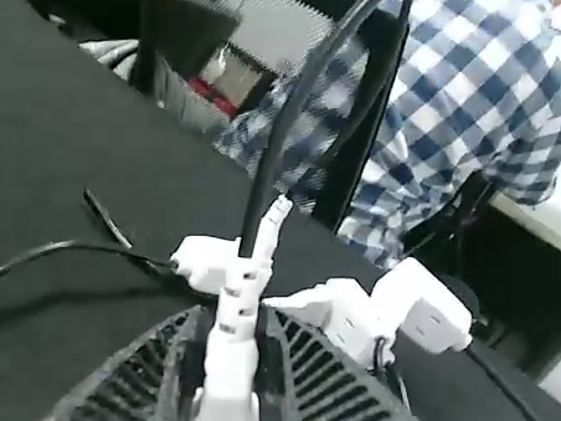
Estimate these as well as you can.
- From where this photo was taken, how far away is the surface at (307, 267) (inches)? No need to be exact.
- 15 in
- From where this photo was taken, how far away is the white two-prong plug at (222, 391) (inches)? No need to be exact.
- 5 in
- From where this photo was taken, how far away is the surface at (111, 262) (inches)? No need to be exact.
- 11 in
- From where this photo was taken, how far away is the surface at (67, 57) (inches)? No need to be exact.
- 20 in
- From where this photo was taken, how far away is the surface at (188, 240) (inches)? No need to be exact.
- 11 in
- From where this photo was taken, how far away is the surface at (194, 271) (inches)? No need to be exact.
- 11 in
